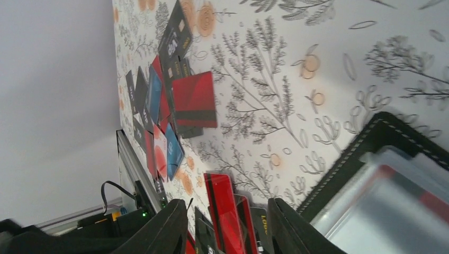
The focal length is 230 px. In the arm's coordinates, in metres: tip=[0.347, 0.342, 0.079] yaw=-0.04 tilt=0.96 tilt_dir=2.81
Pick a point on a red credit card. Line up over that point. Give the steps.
Red credit card: at (218, 185)
Spot straight below the gripper: (322, 172)
Gap right in the image ~ -0.107 m
Gap up in the image ~ -0.048 m
Image right, in the arm's axes = (cos(yaw), sin(yaw)) = (cos(-0.04), sin(-0.04)) = (0.999, -0.040)
Image up, in the arm's axes = (-sin(yaw), cos(yaw)) = (0.040, 0.999)
Move = gap right * image right + gap up * image up = -0.107 * (0.999, -0.040) + (-0.048) * (0.040, 0.999) = (-0.109, -0.044) m
Target = tip + move = (0.347, 0.342) + (-0.109, -0.044) = (0.238, 0.298) m
Length of the move = sqrt((-0.109)**2 + (-0.044)**2) = 0.118 m
Lined up before moving (within 0.02 m)? 0.118 >= 0.02, so no
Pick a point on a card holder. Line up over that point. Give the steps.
Card holder: at (385, 132)
Spot straight below the gripper: (322, 172)
Gap right in the image ~ 0.031 m
Gap up in the image ~ 0.029 m
Image right, in the arm's axes = (cos(yaw), sin(yaw)) = (cos(-0.04), sin(-0.04)) = (0.999, -0.040)
Image up, in the arm's axes = (-sin(yaw), cos(yaw)) = (0.040, 0.999)
Move = gap right * image right + gap up * image up = 0.031 * (0.999, -0.040) + 0.029 * (0.040, 0.999) = (0.032, 0.028) m
Target = tip + move = (0.347, 0.342) + (0.032, 0.028) = (0.379, 0.370) m
Length of the move = sqrt(0.032**2 + 0.028**2) = 0.043 m
Lined up before moving (within 0.02 m)? 0.043 >= 0.02, so no
